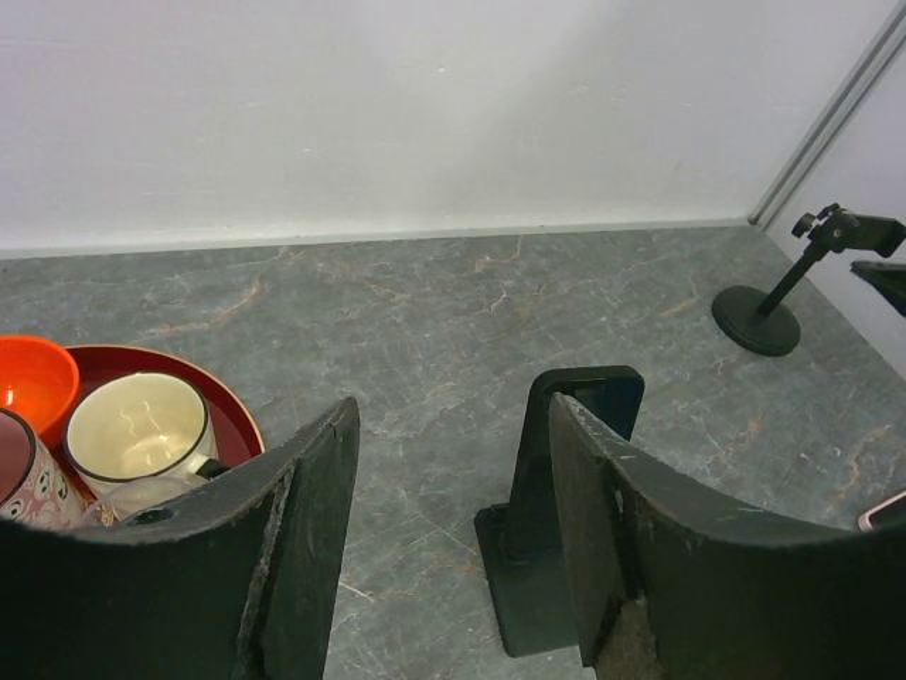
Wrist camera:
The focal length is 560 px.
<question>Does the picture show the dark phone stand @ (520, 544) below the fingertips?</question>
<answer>Yes.</answer>
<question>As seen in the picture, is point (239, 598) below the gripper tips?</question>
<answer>Yes.</answer>
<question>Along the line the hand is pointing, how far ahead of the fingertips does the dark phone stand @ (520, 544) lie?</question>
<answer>About 0.057 meters along the axis.</answer>
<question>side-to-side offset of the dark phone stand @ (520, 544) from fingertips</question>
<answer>Probably 0.043 meters to the right.</answer>
